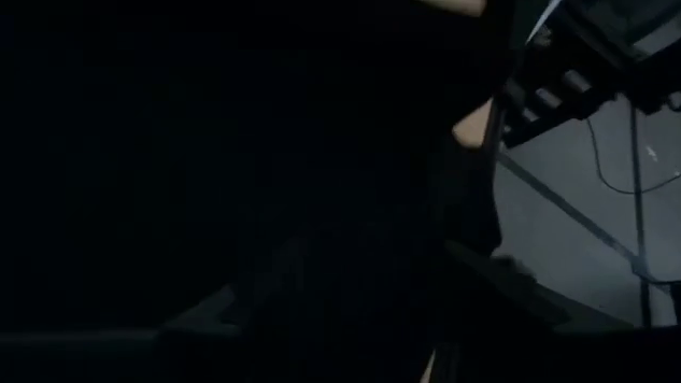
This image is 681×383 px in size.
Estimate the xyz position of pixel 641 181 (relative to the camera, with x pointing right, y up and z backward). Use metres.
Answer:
(1.892, 0.064, -2.146)

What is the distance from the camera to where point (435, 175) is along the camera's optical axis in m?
0.29

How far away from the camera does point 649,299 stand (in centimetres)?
177.9

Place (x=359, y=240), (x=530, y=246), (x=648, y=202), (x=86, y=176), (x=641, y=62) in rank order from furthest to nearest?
1. (x=648, y=202)
2. (x=530, y=246)
3. (x=641, y=62)
4. (x=359, y=240)
5. (x=86, y=176)

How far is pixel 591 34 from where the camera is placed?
476 mm

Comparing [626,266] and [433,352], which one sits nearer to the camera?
[433,352]

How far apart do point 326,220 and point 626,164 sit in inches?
103.37

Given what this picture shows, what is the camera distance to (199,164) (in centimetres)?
21.1

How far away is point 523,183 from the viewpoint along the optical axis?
164.5cm

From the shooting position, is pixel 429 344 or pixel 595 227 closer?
pixel 429 344

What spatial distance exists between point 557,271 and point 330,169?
5.503ft

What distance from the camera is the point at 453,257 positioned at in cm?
9.1

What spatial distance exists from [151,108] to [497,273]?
21.0 centimetres

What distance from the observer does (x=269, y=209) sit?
0.719 ft

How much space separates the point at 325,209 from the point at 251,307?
17.2cm

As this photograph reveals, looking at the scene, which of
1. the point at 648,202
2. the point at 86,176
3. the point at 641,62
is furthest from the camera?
the point at 648,202

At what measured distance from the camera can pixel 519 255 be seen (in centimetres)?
147.2

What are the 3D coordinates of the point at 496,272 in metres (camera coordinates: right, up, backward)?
(0.036, -0.019, -0.080)

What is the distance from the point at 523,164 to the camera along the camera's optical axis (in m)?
1.69

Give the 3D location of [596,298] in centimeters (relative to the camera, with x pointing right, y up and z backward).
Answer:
(120.6, -50.4, -160.6)

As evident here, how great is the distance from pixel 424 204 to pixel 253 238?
5.30 inches

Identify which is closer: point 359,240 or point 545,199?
point 359,240

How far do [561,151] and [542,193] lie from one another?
14.30 inches
